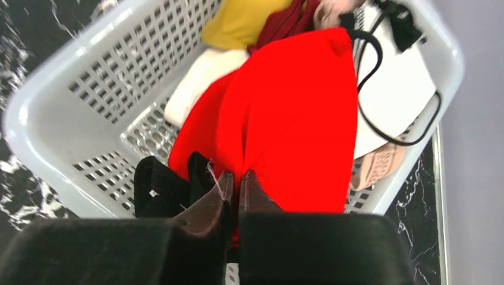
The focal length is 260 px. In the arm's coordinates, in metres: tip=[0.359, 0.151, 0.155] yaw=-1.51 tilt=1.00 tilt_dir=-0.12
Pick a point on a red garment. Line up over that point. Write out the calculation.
Red garment: pixel (279, 107)
Where the gripper would land: (209, 173)
Offset right in the image ≈ 0.016 m
Offset up in the image ≈ 0.035 m
Image right, in the arm's axes = (cos(yaw), sin(yaw)) = (cos(-1.51), sin(-1.51)) = (0.061, -0.998)
Image up, in the arm's axes = (-sin(yaw), cos(yaw)) = (0.998, 0.061)
Move = offset right × image right + offset up × image up = 0.016 × (0.061, -0.998) + 0.035 × (0.998, 0.061) = (0.036, -0.014) m
New position = tip + move = (0.359, 0.151) + (0.036, -0.014) = (0.395, 0.137) m
Length of the move = √(0.036² + (-0.014)²) = 0.039 m
Lined up to begin with (within 0.02 m)? 0.039 ≥ 0.02, so no
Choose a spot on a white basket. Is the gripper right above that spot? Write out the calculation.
White basket: pixel (86, 124)
Where the gripper would land: (209, 173)
Offset right in the image ≈ -0.107 m
Offset up in the image ≈ 0.041 m
Image right, in the arm's axes = (cos(yaw), sin(yaw)) = (cos(-1.51), sin(-1.51)) = (0.061, -0.998)
Image up, in the arm's axes = (-sin(yaw), cos(yaw)) = (0.998, 0.061)
Move = offset right × image right + offset up × image up = -0.107 × (0.061, -0.998) + 0.041 × (0.998, 0.061) = (0.034, 0.109) m
New position = tip + move = (0.359, 0.151) + (0.034, 0.109) = (0.393, 0.260) m
Length of the move = √(0.034² + 0.109²) = 0.114 m
Lined up (within 0.02 m)? 0.114 ≥ 0.02, so no
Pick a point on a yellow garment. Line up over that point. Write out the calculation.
Yellow garment: pixel (232, 31)
Where the gripper would land: (209, 173)
Offset right in the image ≈ 0.017 m
Offset up in the image ≈ 0.147 m
Image right, in the arm's axes = (cos(yaw), sin(yaw)) = (cos(-1.51), sin(-1.51)) = (0.061, -0.998)
Image up, in the arm's axes = (-sin(yaw), cos(yaw)) = (0.998, 0.061)
Move = offset right × image right + offset up × image up = 0.017 × (0.061, -0.998) + 0.147 × (0.998, 0.061) = (0.148, -0.008) m
New position = tip + move = (0.359, 0.151) + (0.148, -0.008) = (0.507, 0.143) m
Length of the move = √(0.148² + (-0.008)²) = 0.148 m
Lined up to begin with (within 0.02 m)? 0.148 ≥ 0.02, so no
